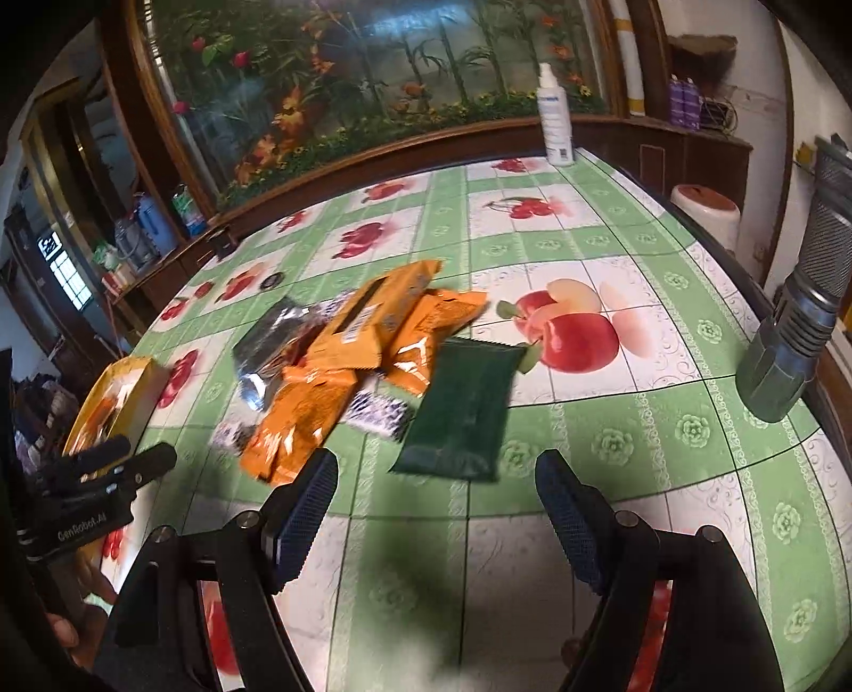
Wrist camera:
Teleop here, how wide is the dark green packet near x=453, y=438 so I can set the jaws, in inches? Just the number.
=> 2
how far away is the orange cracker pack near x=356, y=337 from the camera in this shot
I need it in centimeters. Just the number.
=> 19
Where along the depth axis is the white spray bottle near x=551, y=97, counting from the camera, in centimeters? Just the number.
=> 33
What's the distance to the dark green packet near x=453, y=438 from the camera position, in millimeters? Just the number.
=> 158
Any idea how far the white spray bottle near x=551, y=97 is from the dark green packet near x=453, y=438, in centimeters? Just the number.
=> 48
